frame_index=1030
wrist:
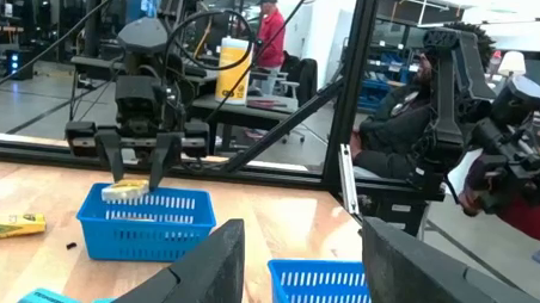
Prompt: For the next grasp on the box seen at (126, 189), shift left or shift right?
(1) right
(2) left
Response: 2

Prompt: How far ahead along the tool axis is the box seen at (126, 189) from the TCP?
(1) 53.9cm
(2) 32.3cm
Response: 2

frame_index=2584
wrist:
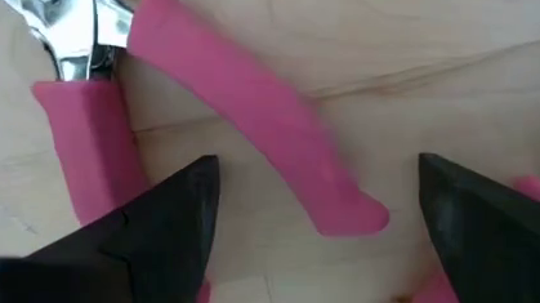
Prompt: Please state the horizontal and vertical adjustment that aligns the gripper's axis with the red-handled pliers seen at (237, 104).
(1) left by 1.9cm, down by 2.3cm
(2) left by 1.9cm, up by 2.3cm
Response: 2

